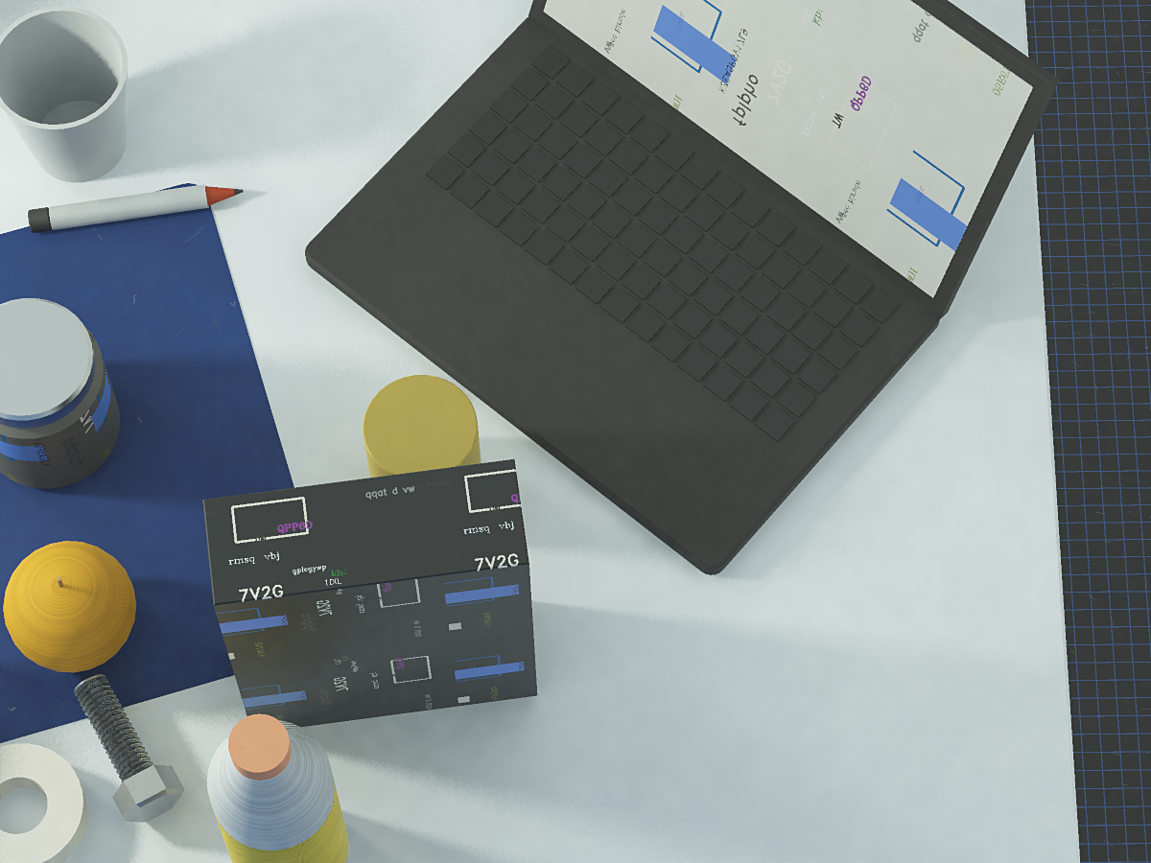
viewer distance to the laptop seen at [693, 234]: 2.0 m.
the marker seen at [127, 207] depth: 2.1 m.
depth reading for the box seen at [375, 594]: 1.8 m.
point-to-point distance the bottle seen at [276, 795]–the box seen at [375, 594]: 0.1 m.
